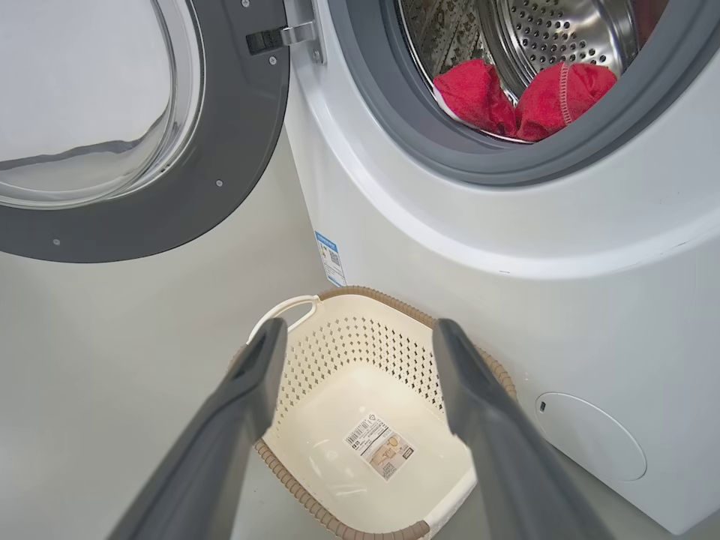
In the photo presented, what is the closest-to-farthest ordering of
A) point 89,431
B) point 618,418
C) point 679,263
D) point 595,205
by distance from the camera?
point 679,263 < point 595,205 < point 618,418 < point 89,431

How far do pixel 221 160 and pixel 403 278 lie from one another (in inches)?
10.16

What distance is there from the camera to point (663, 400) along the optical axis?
26.9 cm

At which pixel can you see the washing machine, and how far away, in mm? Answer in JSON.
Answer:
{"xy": [543, 247], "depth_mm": 303}

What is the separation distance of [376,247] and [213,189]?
0.211m

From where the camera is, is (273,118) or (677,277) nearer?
(677,277)

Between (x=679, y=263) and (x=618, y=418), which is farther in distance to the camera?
(x=618, y=418)

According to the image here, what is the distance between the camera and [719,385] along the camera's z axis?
231 millimetres

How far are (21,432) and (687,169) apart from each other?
0.814m

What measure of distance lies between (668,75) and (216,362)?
24.17 inches

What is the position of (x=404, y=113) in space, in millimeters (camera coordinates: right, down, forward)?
(43, -154, 362)

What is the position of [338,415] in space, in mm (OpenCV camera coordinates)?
(-29, 191, 479)

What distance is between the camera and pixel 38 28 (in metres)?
0.286

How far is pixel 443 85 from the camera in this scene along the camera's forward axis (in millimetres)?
374

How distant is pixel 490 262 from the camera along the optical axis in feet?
1.125

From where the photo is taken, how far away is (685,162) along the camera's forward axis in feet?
0.673

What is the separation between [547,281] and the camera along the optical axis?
29.7 cm

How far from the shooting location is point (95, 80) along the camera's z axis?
325 millimetres
